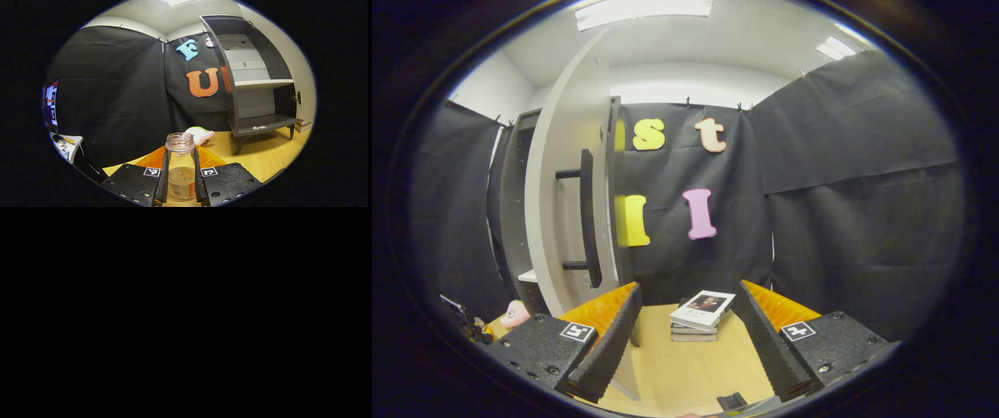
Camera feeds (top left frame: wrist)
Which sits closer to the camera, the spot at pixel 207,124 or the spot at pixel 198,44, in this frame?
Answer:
spot at pixel 207,124
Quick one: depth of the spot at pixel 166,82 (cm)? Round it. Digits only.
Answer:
93
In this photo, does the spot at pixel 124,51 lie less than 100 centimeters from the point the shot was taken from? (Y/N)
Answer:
Y.
